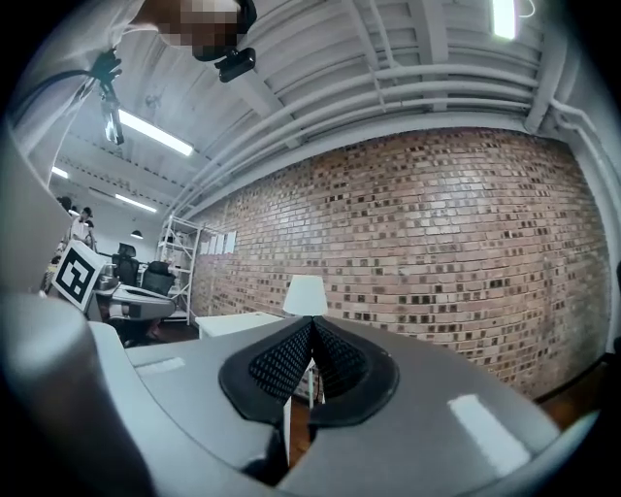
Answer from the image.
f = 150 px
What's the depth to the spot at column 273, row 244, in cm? Close to 140.7 centimetres.
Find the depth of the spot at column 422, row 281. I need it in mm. Around 759 millimetres.
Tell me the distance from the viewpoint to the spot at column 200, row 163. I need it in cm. 217.7 centimetres from the camera.
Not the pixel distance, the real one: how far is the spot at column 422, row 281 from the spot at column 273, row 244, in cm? ~125.9 centimetres
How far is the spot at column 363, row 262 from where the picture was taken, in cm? The spot at column 363, row 262 sits about 96.5 centimetres away.
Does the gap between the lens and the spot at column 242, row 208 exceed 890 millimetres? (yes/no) Yes
